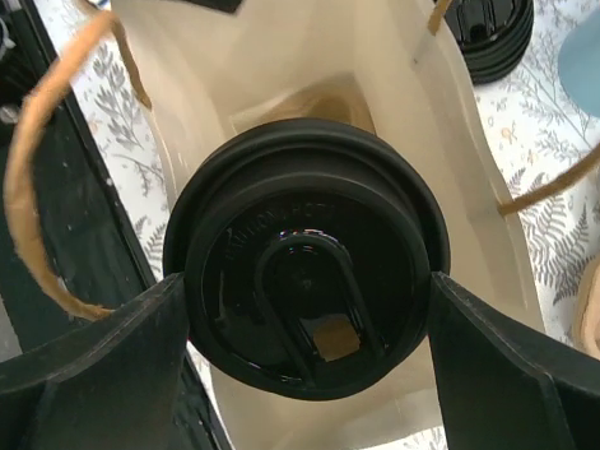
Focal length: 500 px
how wide is the black lid at (306, 233), more than 20 centimeters? No.
